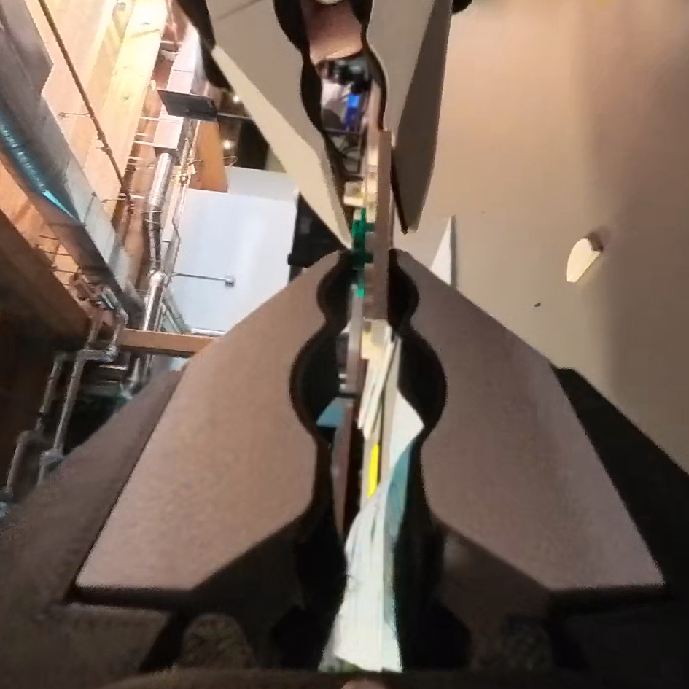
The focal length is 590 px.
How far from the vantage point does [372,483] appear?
1.973 ft

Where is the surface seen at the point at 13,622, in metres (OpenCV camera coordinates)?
(-0.034, 0.028, 0.064)

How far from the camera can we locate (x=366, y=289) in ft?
0.404

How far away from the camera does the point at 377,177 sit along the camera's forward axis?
0.447ft

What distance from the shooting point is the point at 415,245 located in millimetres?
484

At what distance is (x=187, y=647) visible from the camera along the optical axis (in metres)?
0.062

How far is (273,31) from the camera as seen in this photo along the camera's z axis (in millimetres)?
152

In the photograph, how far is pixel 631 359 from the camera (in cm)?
13.6

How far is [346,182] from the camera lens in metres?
0.155

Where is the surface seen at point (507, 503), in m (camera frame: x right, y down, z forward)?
(0.021, 0.020, 0.074)

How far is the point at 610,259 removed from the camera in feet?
0.491

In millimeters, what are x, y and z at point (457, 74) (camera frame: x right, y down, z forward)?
(78, -183, 383)
